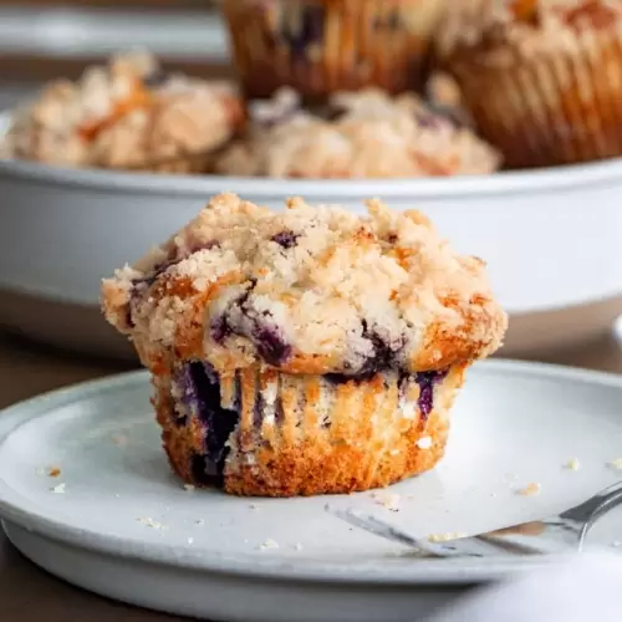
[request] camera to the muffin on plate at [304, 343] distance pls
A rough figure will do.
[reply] About 42 centimeters.
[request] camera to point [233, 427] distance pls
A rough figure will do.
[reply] About 44 centimeters.
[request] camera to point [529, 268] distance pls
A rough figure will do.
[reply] About 56 centimeters.
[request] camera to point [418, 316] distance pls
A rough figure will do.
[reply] About 43 centimeters.
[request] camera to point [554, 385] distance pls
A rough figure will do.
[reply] About 49 centimeters.
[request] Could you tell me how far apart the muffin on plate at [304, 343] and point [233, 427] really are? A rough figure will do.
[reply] About 3 centimeters.
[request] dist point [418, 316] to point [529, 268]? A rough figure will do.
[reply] About 14 centimeters.
